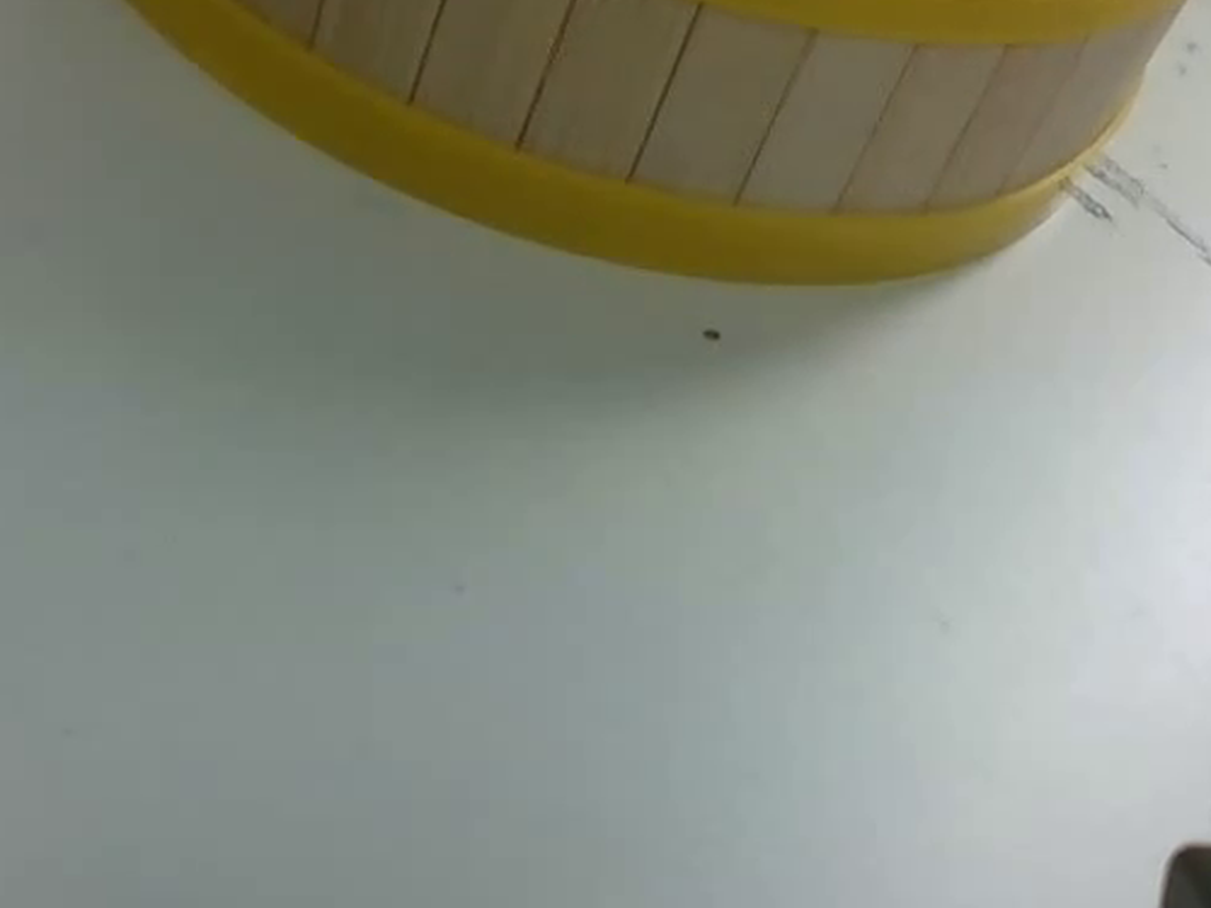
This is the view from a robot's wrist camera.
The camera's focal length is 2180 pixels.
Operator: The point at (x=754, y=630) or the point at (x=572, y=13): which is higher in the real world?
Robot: Of the point at (x=754, y=630) and the point at (x=572, y=13), the point at (x=572, y=13) is higher.
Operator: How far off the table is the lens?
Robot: The lens's height over the table is 0.225 m.
